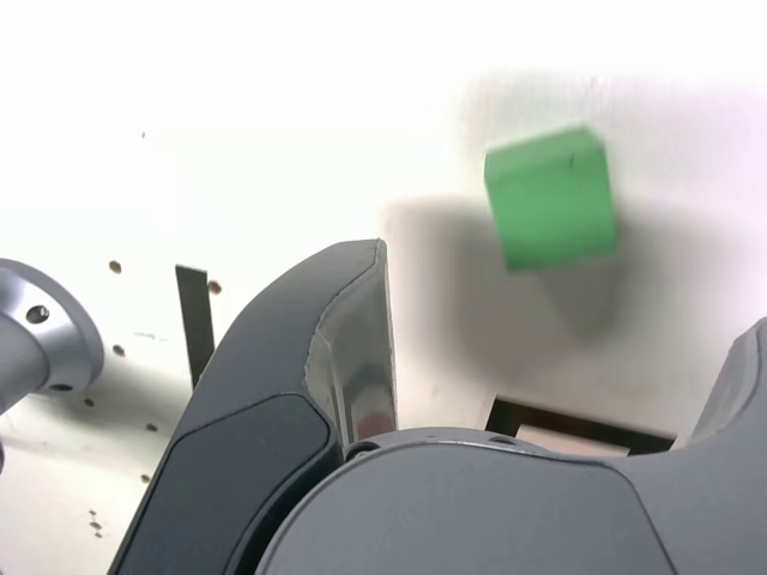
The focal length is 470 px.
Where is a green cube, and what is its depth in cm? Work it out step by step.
Position in the image: (554, 197)
Endpoints: (489, 208), (610, 183)
Span in the image = √((610 − 489)² + (208 − 183)²) = 124 px
Physical span ≈ 4.1 cm
Depth = focal length × physical span ÷ span in the image = 470 × 4.1 ÷ 124 = 15.5 cm
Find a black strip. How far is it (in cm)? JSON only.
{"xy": [192, 321], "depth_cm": 28.3}
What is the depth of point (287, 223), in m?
0.236
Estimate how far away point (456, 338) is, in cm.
24.8
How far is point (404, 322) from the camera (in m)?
0.250
